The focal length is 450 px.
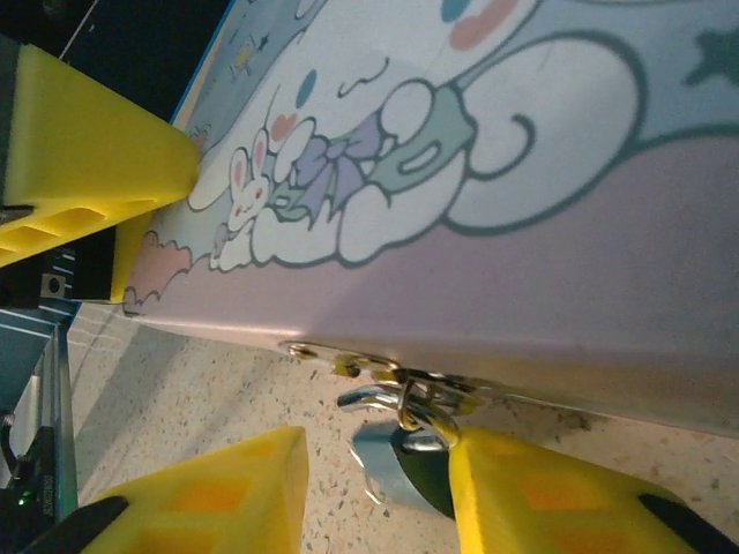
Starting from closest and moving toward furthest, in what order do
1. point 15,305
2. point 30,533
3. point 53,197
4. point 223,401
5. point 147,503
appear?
point 147,503
point 53,197
point 15,305
point 223,401
point 30,533

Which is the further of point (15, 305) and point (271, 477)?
point (15, 305)

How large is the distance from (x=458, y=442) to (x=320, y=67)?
2.86 inches

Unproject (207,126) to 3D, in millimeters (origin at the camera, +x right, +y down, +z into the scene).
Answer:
(-44, -42, 121)

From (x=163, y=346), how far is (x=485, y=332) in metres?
0.30

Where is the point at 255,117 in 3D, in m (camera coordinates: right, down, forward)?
(-0.024, -0.034, 0.094)

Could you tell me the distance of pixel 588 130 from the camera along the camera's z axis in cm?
3.4

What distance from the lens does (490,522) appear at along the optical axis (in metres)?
0.06

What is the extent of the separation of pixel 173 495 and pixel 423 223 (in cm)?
5.6

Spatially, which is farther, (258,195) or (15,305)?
(15,305)

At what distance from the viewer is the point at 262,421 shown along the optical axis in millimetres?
186

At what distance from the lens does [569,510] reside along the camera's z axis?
61 mm

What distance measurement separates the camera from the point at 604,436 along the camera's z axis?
0.10 m

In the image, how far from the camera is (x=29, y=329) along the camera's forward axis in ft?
1.91

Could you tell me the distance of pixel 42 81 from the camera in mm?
92

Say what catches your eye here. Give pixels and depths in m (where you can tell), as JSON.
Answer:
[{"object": "tin", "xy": [520, 231], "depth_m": 0.036}, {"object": "brass-coloured hasp", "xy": [348, 367]}, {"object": "padlock", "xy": [392, 471], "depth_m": 0.103}]

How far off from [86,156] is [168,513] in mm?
75

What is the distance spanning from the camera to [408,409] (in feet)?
0.25
